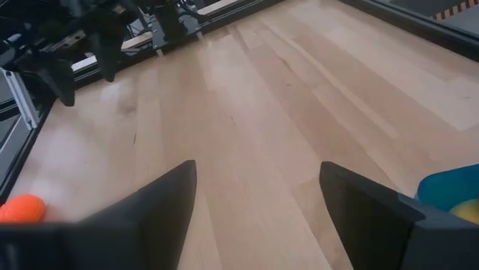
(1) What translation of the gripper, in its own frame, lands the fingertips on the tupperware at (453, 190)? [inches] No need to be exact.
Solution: 6 right; 2 down; 2 forward
